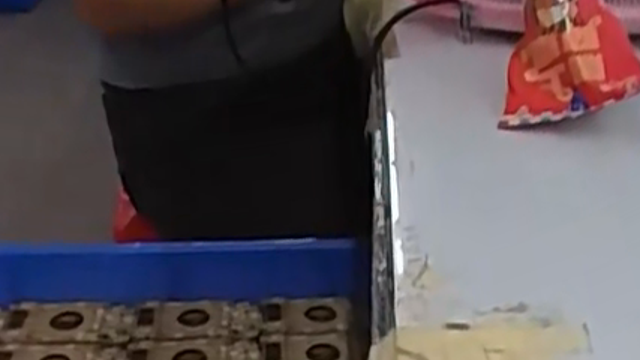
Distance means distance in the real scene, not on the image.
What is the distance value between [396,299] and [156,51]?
51.8cm

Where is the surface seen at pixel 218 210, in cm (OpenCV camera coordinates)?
(-13.1, 3.9, 118.5)

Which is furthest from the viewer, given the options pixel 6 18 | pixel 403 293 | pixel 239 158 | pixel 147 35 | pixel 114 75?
pixel 6 18

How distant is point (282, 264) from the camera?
731mm

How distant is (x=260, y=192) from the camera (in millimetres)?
1153

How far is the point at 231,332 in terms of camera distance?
701mm

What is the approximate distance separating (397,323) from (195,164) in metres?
0.72

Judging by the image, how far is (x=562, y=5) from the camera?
0.56 metres

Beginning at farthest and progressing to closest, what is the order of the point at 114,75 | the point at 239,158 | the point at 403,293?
the point at 239,158, the point at 114,75, the point at 403,293

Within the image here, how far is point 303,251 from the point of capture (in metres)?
0.73

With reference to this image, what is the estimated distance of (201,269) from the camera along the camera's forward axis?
72.1 cm

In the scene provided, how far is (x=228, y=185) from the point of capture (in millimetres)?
1127

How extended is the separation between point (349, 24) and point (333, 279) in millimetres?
229

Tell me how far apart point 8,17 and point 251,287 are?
192.9 cm

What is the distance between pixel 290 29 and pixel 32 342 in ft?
1.59

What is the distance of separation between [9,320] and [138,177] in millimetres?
408

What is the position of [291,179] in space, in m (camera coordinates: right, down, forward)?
(-0.035, -0.001, 1.118)

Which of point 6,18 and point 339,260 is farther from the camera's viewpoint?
point 6,18

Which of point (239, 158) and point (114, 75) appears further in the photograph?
point (239, 158)

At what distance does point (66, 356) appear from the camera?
2.224ft

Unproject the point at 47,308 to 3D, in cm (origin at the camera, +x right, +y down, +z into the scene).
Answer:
(-21.4, 10.0, 72.4)

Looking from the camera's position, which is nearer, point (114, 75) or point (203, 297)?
point (203, 297)

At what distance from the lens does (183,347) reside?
2.255 ft
